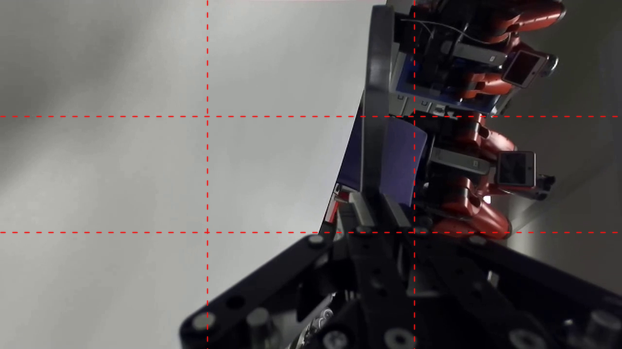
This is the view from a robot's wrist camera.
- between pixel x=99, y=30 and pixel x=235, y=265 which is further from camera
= pixel x=235, y=265
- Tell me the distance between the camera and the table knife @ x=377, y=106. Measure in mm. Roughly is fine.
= 149
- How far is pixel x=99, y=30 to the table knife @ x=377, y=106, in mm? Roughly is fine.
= 106
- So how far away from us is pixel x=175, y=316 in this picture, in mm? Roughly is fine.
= 187
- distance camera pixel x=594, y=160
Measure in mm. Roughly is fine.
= 2851
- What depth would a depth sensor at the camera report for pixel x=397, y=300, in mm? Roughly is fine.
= 82
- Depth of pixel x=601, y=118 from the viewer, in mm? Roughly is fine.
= 2892
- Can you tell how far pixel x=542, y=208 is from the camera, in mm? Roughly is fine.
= 3187
